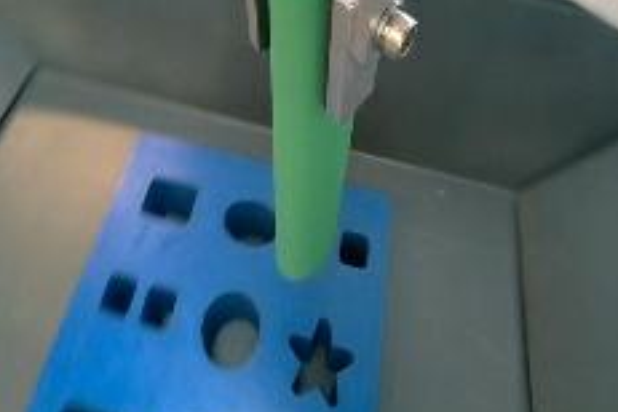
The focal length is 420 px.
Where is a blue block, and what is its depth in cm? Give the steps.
Position in the image: (153, 378)
Opposite edges: (68, 312), (381, 333)
Span in pixels = sqrt((381 - 68)^2 + (333 - 312)^2) = 314 px
Physical span ≈ 23.1 cm
Distance = focal length * physical span / span in pixels = 420 * 23.1 / 314 = 30.9 cm
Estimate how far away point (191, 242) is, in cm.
33.4
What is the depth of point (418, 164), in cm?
42.5
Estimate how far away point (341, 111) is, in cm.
13.3
